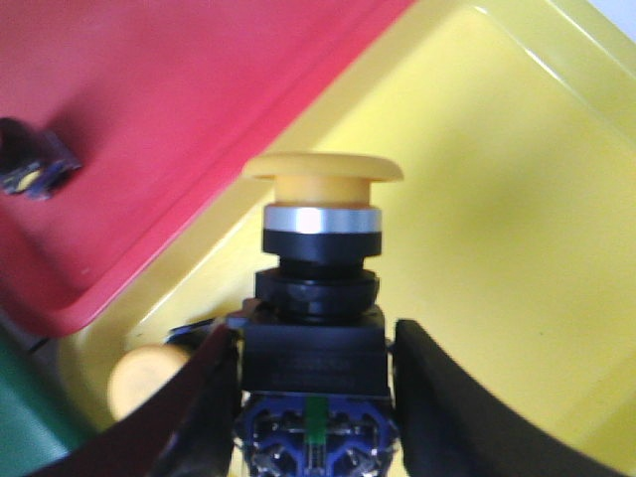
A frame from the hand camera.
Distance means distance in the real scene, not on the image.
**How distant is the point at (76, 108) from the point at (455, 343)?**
~261mm

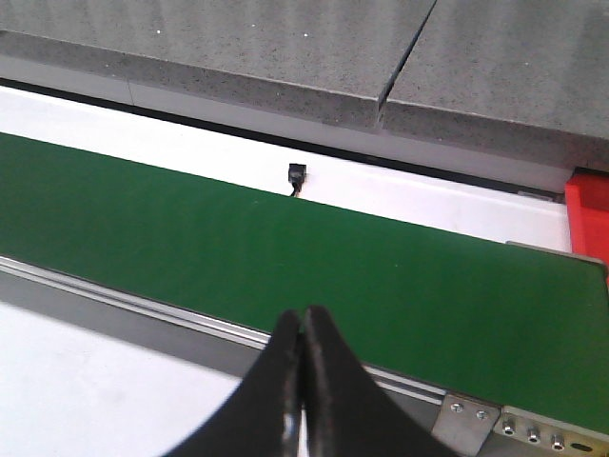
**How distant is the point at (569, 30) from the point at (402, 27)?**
~245mm

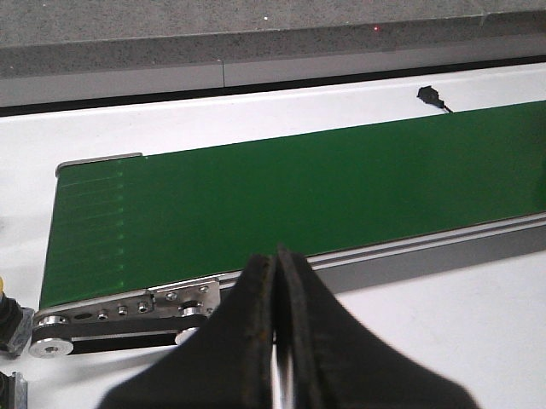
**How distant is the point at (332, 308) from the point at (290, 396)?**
~20mm

